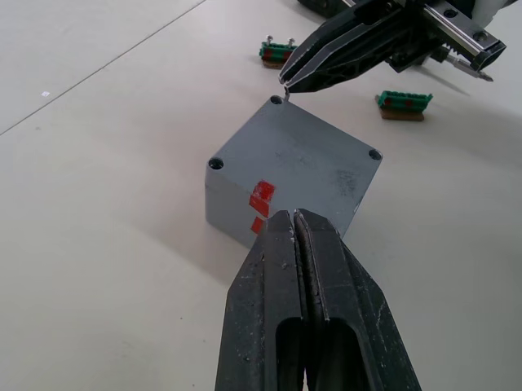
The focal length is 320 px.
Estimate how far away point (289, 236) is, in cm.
7.5
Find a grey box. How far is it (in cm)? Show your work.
Position in the image: (320, 170)
Endpoints: (221, 148), (350, 219)
Size in the image = √((350 - 221)² + (219 - 148)²) = 147 px
Physical size ≈ 7.6 cm
Distance = focal length × physical size / size in the image = 320 × 7.6 / 147 = 16.5 cm
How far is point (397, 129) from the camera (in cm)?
29.2
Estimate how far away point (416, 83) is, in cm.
33.7
